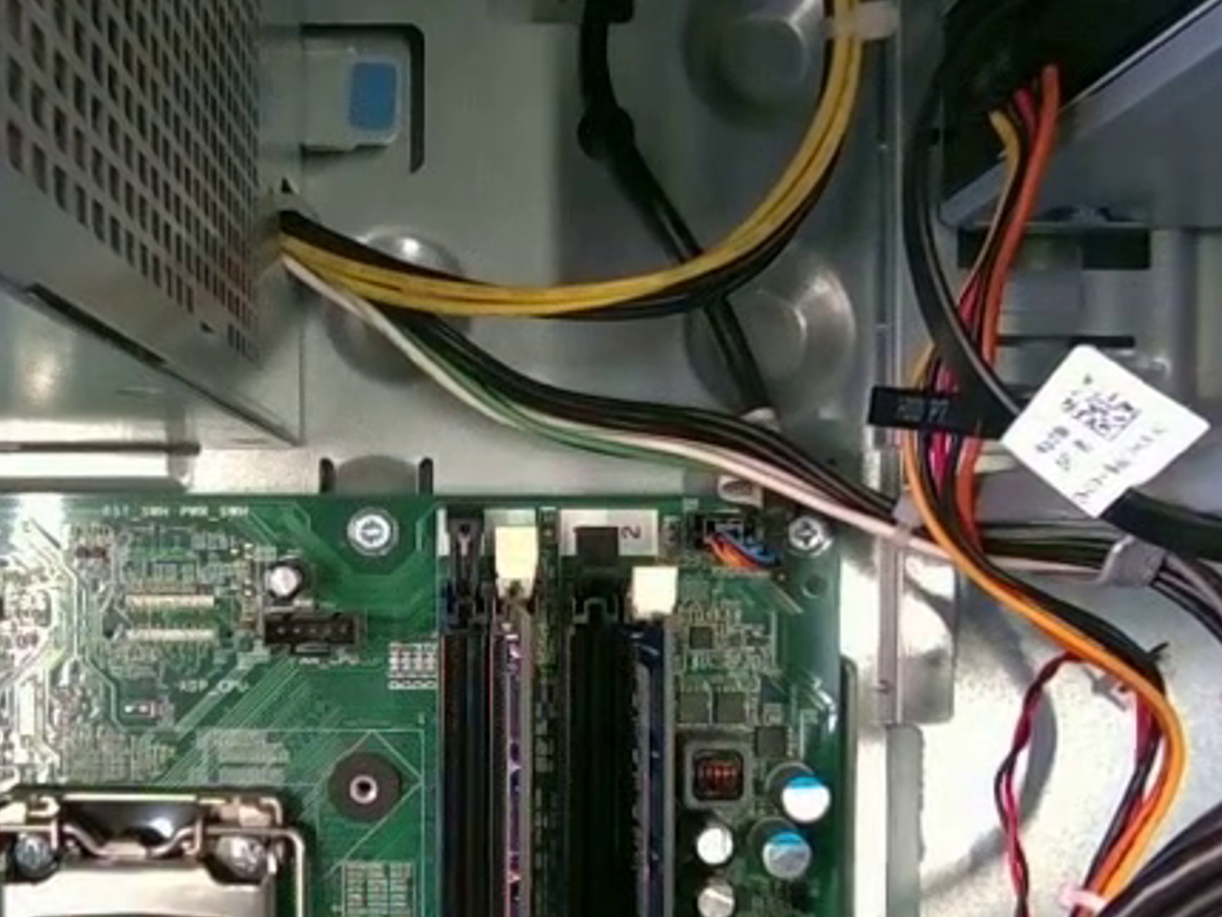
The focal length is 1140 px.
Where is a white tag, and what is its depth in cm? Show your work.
Pixel: (1095, 431)
Endpoints: (1043, 385), (1154, 474)
Size in pixels = sqrt((1154 - 1043)^2 + (474 - 385)^2) = 142 px
Physical size: about 1.4 cm
Depth = focal length * physical size / size in pixels = 1140 * 1.4 / 142 = 11.2 cm
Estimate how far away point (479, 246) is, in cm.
19.9
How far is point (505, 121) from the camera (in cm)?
19.9
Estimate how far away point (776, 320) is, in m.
0.198
